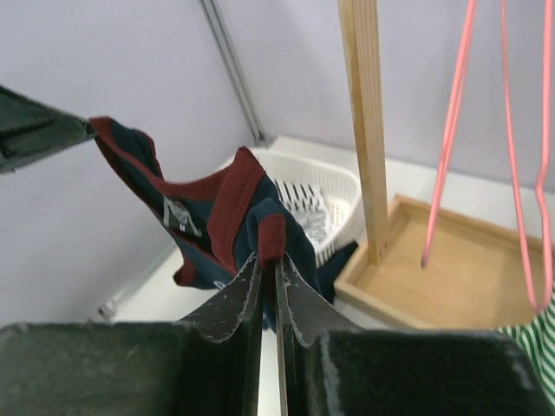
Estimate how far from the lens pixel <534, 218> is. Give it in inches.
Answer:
About 24.4 in from the camera.
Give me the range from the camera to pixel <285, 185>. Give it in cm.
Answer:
It's about 82.4 cm away.
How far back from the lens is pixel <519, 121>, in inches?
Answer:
Somewhere near 23.3 in.
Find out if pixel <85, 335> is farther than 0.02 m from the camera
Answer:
yes
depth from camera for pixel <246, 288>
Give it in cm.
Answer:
Roughly 9.9 cm.
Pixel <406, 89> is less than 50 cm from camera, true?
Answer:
no
